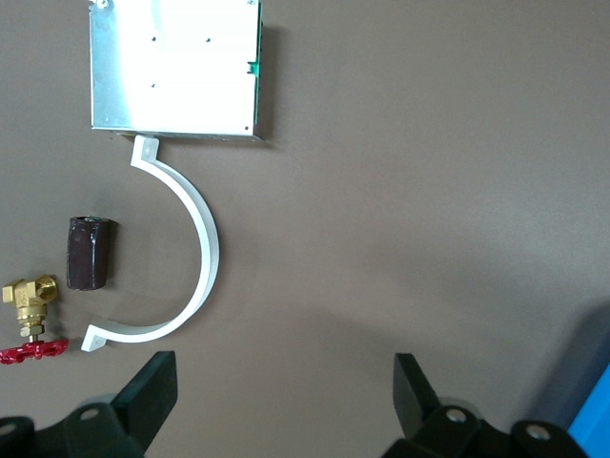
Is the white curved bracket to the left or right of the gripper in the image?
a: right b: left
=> b
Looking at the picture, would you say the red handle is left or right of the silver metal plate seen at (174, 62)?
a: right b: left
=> b
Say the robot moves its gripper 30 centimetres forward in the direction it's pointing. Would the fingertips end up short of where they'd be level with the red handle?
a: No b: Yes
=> a
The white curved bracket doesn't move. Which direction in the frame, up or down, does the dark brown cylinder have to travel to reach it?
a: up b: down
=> b
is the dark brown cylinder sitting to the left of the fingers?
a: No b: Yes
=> b
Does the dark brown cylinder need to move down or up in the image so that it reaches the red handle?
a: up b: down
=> b
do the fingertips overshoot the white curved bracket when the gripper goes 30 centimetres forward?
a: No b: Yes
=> b
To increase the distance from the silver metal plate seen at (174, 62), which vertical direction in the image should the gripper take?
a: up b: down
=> b
